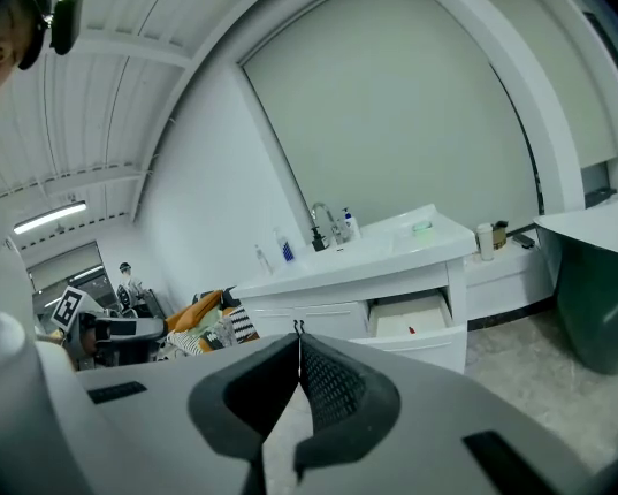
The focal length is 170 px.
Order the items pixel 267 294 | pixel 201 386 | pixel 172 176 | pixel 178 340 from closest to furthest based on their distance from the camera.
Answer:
1. pixel 201 386
2. pixel 267 294
3. pixel 178 340
4. pixel 172 176

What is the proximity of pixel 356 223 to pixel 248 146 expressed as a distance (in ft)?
3.14

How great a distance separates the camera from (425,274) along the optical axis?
45.1 centimetres

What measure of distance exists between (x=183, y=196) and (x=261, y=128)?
4.186 ft

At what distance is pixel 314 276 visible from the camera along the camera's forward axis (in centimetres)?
58.1

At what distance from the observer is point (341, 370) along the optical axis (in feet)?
0.24

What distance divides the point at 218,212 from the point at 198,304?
3.121 feet

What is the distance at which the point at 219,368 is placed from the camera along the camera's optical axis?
2.63 inches

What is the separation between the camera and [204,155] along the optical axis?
1359mm

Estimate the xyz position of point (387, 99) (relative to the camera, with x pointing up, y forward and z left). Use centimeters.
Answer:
(89.1, 81.6, -47.8)

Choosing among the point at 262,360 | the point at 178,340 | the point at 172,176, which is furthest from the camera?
the point at 172,176

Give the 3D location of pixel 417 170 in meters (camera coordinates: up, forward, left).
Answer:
(0.456, 0.901, -0.648)

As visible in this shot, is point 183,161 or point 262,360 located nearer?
point 262,360

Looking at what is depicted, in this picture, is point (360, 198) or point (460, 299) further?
point (360, 198)

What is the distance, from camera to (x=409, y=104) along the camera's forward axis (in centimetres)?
77.6

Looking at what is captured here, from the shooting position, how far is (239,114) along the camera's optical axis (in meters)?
1.07

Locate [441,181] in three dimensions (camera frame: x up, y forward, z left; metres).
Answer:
(0.392, 0.860, -0.787)

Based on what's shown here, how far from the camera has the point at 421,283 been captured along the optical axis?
0.46 meters

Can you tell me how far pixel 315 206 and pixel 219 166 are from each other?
103.0cm

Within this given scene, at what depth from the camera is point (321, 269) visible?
2.037 ft

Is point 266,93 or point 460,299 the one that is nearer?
point 460,299

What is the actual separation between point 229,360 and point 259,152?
129.5 centimetres

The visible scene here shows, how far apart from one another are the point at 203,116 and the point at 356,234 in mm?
1708
